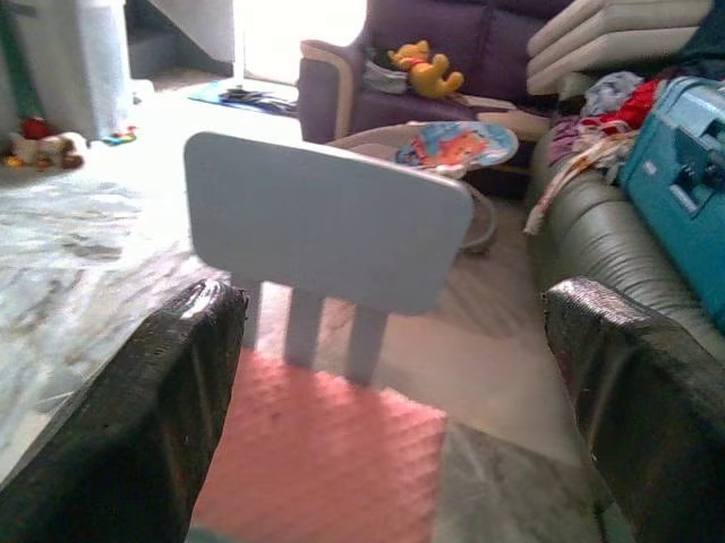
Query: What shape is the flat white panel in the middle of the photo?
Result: It is a rectangle with rounded corners.
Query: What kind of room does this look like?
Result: A living room
Query: The pillow seen at [330, 464] — depth? Reply in plain English.
Result: Maybe 0.521 m.
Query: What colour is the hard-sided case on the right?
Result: The case is teal blue.
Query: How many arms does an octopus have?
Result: Eight arms
